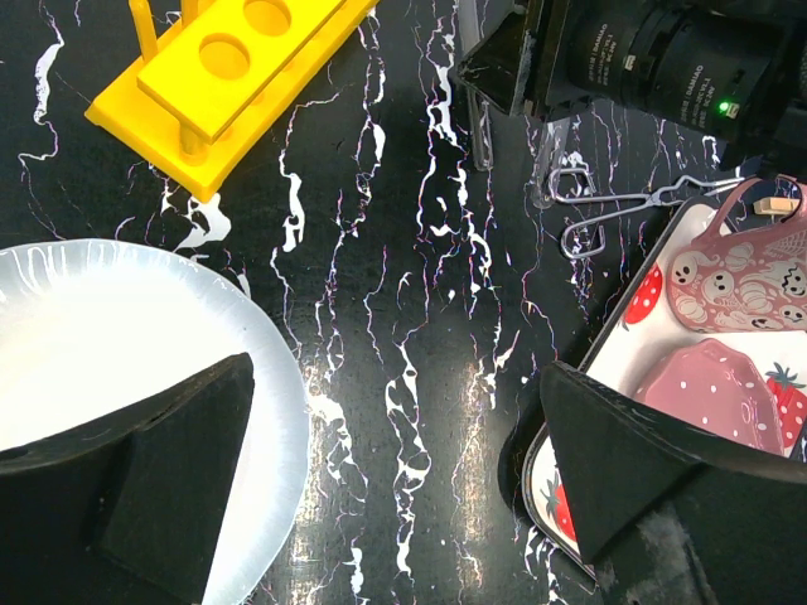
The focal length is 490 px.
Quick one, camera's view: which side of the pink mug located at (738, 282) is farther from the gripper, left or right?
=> right
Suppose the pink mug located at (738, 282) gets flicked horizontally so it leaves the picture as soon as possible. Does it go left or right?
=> right
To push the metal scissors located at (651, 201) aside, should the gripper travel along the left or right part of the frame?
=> right
